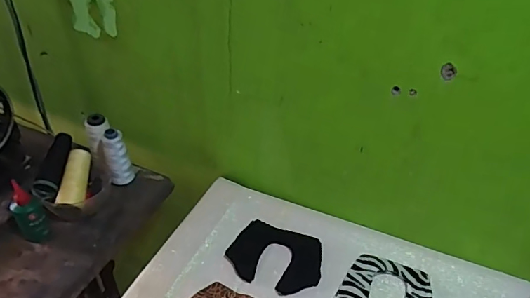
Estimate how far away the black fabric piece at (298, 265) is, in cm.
74.1
